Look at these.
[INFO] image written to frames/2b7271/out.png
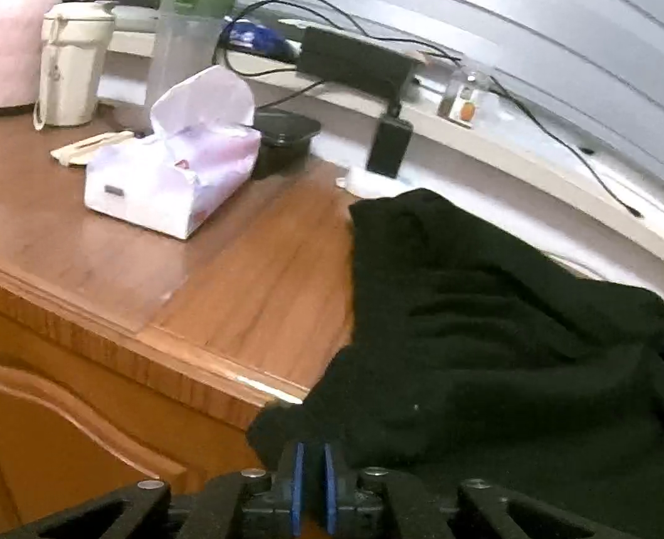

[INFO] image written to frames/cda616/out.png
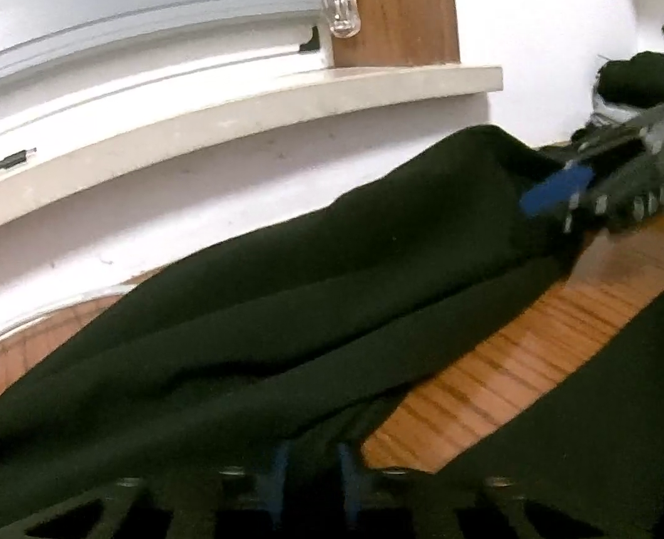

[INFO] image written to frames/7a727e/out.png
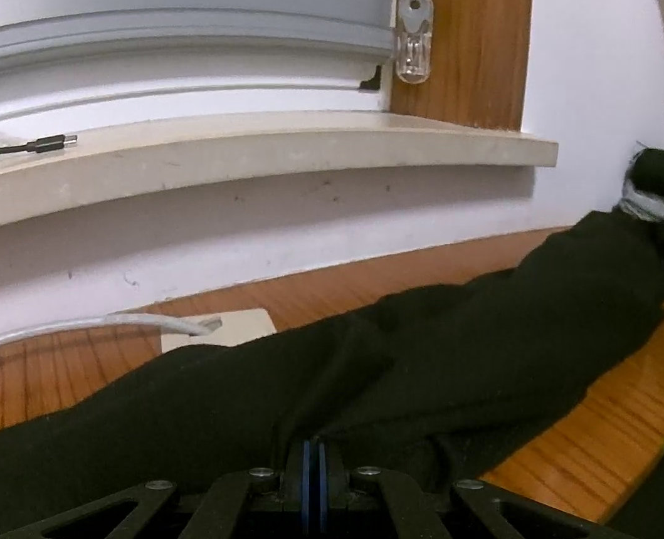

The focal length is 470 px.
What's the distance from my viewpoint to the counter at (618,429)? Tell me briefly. Around 21.0 centimeters.
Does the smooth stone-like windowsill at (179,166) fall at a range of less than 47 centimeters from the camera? yes
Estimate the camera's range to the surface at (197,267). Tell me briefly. Roughly 31.0 centimeters.
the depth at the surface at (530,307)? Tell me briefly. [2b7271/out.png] About 36.1 centimeters.
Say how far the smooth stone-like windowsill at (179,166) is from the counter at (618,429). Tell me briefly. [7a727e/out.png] Looks like 27.5 centimeters.
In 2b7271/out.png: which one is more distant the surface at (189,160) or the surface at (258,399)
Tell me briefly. The more distant is the surface at (189,160).
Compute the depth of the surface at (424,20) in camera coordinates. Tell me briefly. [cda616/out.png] Its depth is about 39.5 centimeters.
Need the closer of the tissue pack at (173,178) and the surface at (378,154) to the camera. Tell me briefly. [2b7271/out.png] The tissue pack at (173,178) is in front.
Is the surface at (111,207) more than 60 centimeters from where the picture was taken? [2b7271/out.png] no
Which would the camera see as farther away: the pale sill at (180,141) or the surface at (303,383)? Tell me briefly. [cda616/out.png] The pale sill at (180,141) is more distant.
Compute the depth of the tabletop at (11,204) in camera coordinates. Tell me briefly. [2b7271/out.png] The depth is 31.8 centimeters.
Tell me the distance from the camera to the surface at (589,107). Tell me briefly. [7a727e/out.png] About 51.7 centimeters.
